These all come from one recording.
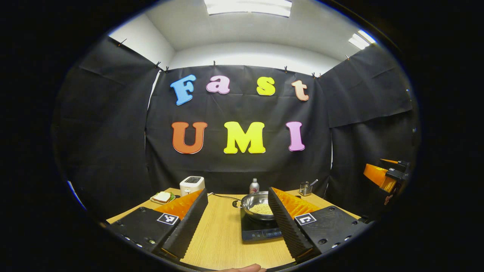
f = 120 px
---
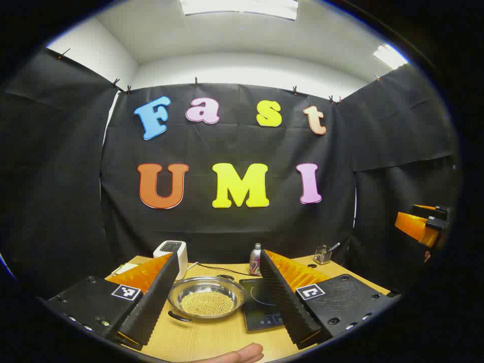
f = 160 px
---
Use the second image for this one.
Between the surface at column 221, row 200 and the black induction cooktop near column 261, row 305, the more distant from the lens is the surface at column 221, row 200.
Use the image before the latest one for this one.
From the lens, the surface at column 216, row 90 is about 993 millimeters away.
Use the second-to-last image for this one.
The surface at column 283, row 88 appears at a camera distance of 1041 millimeters.
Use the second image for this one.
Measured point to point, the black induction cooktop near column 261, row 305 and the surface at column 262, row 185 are 720 millimeters apart.
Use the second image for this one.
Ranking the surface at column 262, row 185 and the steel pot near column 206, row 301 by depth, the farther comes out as the surface at column 262, row 185.
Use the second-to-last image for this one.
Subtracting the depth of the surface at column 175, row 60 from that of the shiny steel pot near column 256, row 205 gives -594 millimeters.
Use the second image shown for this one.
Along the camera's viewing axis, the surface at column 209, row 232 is 879 millimeters out.
